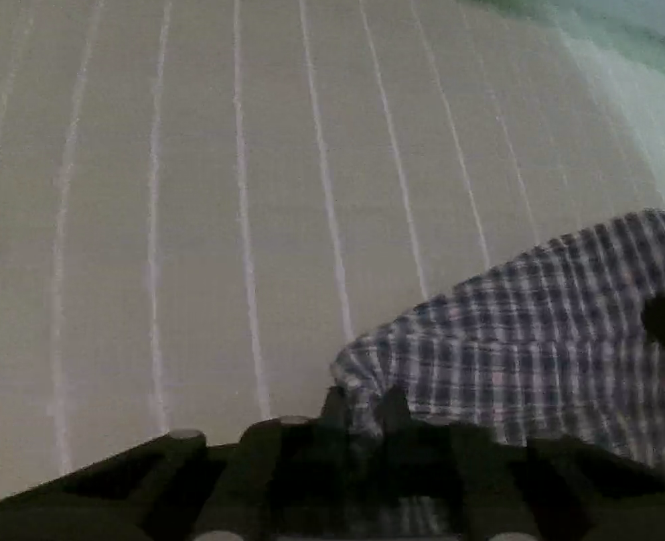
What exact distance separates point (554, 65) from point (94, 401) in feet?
1.34

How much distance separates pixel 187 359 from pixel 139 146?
0.10 m

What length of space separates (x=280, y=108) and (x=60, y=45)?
131 mm

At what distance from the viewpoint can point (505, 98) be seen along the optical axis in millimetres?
325

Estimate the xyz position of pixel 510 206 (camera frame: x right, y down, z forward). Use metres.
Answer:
(0.104, -0.038, 0.281)

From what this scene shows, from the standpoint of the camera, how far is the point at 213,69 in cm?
25.2

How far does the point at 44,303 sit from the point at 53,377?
30 millimetres

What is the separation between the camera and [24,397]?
0.530 ft

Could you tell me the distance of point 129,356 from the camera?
182 mm

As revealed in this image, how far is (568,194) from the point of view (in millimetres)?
307

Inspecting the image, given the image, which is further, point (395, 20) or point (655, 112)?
point (655, 112)

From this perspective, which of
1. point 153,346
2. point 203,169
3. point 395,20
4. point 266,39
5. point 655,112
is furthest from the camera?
point 655,112

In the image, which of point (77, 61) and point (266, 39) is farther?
point (266, 39)

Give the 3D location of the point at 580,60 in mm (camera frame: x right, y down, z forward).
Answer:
(227, -198, 400)

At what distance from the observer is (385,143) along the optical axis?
26.8 cm

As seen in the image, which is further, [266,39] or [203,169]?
[266,39]

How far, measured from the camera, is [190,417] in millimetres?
181

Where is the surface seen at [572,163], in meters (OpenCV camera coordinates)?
(0.169, -0.077, 0.323)

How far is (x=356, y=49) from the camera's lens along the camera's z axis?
0.29 metres

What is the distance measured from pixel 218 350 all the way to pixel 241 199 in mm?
71

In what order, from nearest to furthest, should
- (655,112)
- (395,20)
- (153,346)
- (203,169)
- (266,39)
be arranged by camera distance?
(153,346) → (203,169) → (266,39) → (395,20) → (655,112)

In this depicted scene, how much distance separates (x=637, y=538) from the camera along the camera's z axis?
53 mm

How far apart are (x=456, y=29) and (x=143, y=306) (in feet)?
0.98
